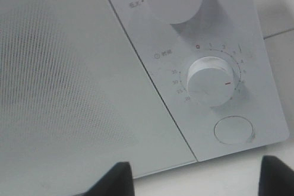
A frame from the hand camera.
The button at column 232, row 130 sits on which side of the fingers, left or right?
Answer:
right
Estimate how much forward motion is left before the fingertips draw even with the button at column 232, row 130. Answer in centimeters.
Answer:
13.7
